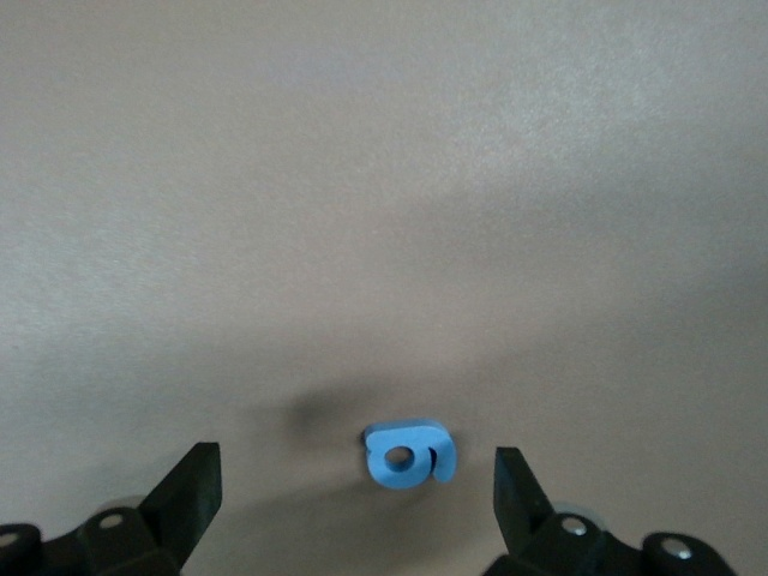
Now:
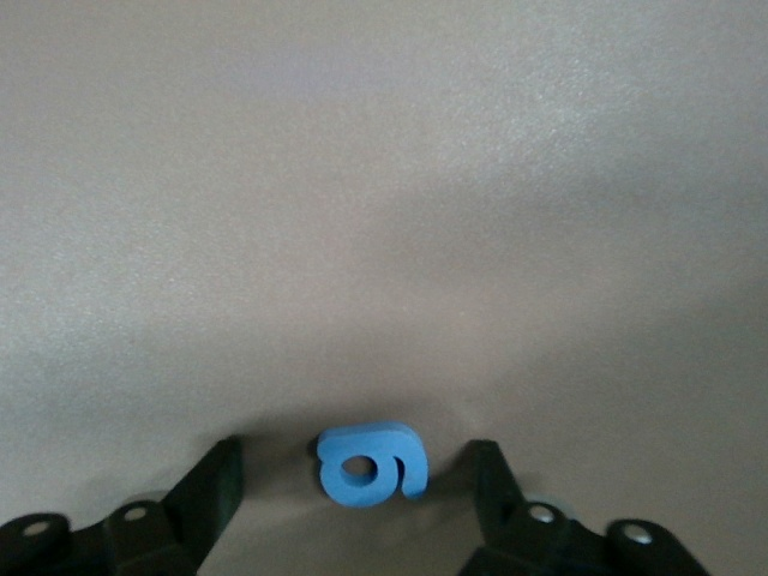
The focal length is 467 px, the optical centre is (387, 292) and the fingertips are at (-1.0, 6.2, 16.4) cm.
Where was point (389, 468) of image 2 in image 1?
[424, 457]
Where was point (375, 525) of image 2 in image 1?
[409, 503]
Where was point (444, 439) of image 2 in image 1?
[465, 425]
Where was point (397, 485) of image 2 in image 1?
[430, 470]
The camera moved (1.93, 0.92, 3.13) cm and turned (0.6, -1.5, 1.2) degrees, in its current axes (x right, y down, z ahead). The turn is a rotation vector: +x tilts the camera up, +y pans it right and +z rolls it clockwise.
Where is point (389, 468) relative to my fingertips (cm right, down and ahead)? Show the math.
Match in image 1: (424, 457)
Lens distortion: small
Corrected for the turn = (424, 457) rotated by (-0.6, 1.5, -1.2) degrees = (440, 462)
Shift in x = 440 − 389 = 51 px
Pixels from centre = 440 − 387 = 53 px
Depth = (focal length × move right − pixels from centre × move ahead) / shift = (467 × 1.93 − 53 × 3.13) / 51 = (901.31 − 165.89) / 51 = 735.42 / 51 = 14.4 cm
Right of the camera = (x − centre x) × depth / focal length = (389 − 387) × 14.4 / 467 = 0.1 cm
Down from the camera = (y − centre y) × depth / focal length = (468 − 292) × 14.4 / 467 = 5.4 cm
From the fingertips = (right, down, depth) − fingertips = (0.1, 5.4, 14.4) − (-1.0, 6.2, 16.4) = (1.1, -0.8, -2.0) cm
Would closing now pinch that exact spot? yes
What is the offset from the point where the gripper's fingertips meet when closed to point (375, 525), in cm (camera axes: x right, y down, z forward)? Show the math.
Match in image 1: (409, 503)
Lens distortion: small
Corrected for the turn = (409, 503) rotated by (-0.6, 1.5, -1.2) degrees = (426, 509)
Shift in x = 426 − 375 = 51 px
Pixels from centre = 426 − 387 = 39 px
Depth = (focal length × move right − pixels from centre × move ahead) / shift = (467 × 1.93 − 39 × 3.13) / 51 = (901.31 − 122.07) / 51 = 779.24 / 51 = 15.3 cm
Right of the camera = (x − centre x) × depth / focal length = (375 − 387) × 15.3 / 467 = -0.4 cm
Down from the camera = (y − centre y) × depth / focal length = (525 − 292) × 15.3 / 467 = 7.6 cm
From the fingertips = (right, down, depth) − fingertips = (-0.4, 7.6, 15.3) − (-1.0, 6.2, 16.4) = (0.6, 1.4, -1.1) cm
Would closing now pinch that exact spot? maybe
